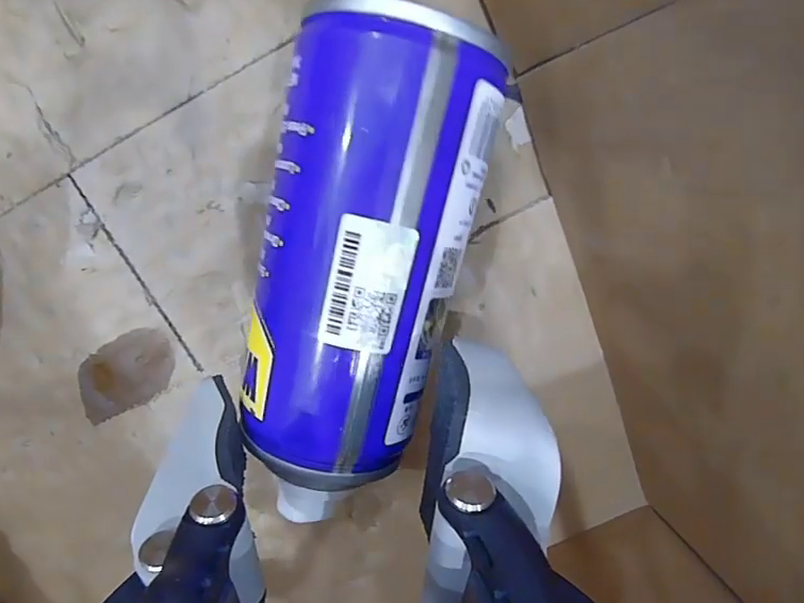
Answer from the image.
From where the picture was taken, the blue spray can is about 4 inches away.
The length of the blue spray can is about 4 inches.
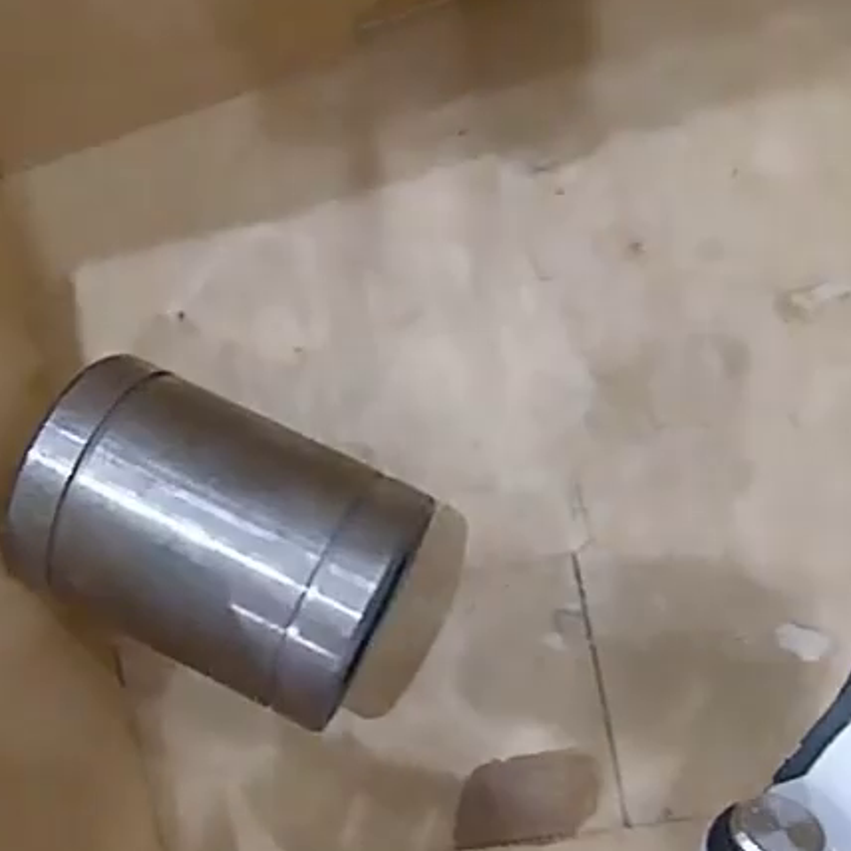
From where the picture was taken, the steel cylinder is about 7 inches away.
The length of the steel cylinder is about 4 inches.
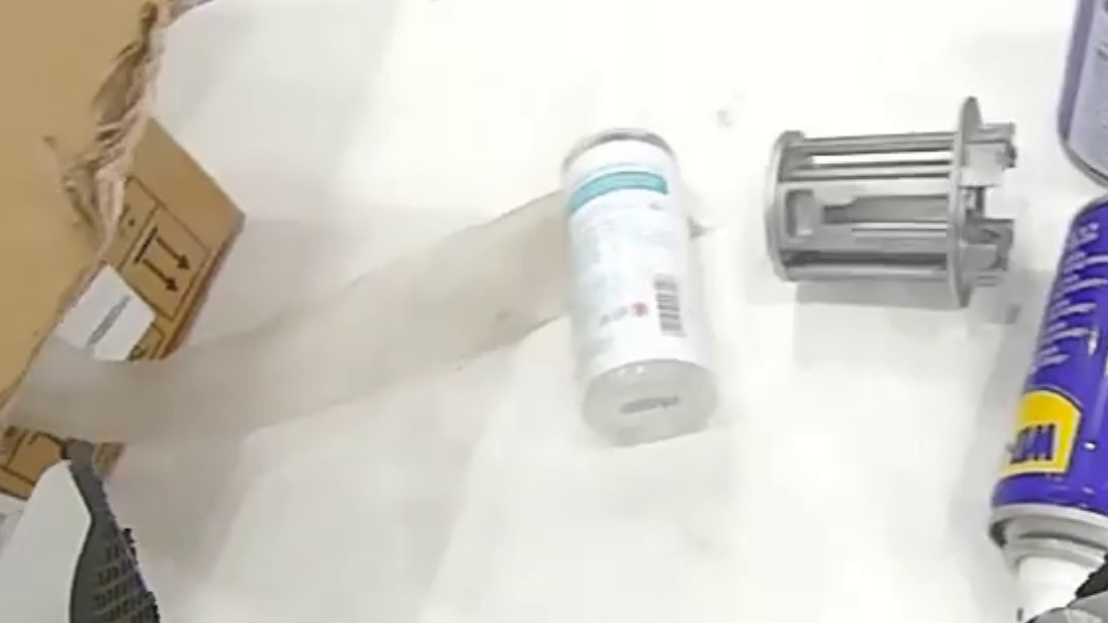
From where the picture was taken, the white bottle is about 11 inches away.
The length of the white bottle is about 4 inches.
